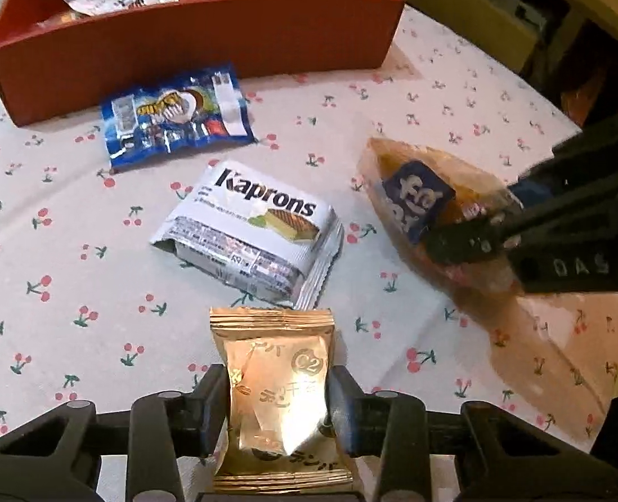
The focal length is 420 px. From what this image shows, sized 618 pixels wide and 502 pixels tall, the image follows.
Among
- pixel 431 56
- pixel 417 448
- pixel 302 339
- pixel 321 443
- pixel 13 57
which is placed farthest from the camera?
pixel 431 56

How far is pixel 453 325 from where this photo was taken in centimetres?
21.0

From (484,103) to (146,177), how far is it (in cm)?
27.8

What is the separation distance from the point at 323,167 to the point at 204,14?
122mm

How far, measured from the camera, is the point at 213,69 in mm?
262

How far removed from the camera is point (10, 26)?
0.210m

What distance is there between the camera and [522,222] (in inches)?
5.12

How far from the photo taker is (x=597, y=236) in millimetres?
92

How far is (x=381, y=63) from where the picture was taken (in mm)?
325

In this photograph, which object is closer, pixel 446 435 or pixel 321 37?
pixel 446 435

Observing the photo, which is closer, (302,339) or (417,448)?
(417,448)

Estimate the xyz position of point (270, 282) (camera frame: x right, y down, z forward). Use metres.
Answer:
(-0.017, 0.014, 0.186)

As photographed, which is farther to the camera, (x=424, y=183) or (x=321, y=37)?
(x=321, y=37)

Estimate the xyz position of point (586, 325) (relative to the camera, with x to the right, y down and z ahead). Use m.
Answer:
(0.182, 0.045, 0.228)

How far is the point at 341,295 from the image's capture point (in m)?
0.207

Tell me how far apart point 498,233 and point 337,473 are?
0.104 metres

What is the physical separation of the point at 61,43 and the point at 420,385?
10.83 inches

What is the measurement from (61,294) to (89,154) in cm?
9.3

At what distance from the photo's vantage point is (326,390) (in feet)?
0.479

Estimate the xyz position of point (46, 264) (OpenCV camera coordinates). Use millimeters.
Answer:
(-133, 5, 185)

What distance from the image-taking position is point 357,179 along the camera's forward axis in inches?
9.81

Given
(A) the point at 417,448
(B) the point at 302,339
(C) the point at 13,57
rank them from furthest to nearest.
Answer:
(C) the point at 13,57, (B) the point at 302,339, (A) the point at 417,448

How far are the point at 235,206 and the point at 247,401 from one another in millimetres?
97
